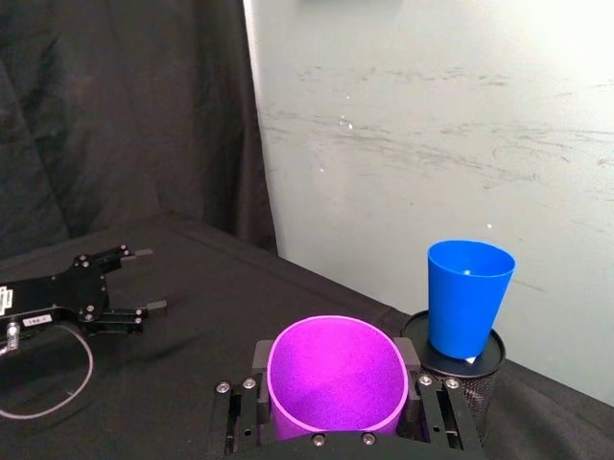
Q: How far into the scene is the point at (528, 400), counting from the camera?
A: 374 mm
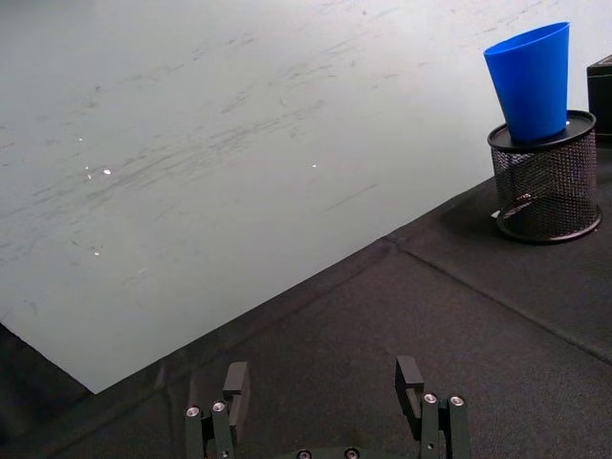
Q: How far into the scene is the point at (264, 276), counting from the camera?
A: 736 mm
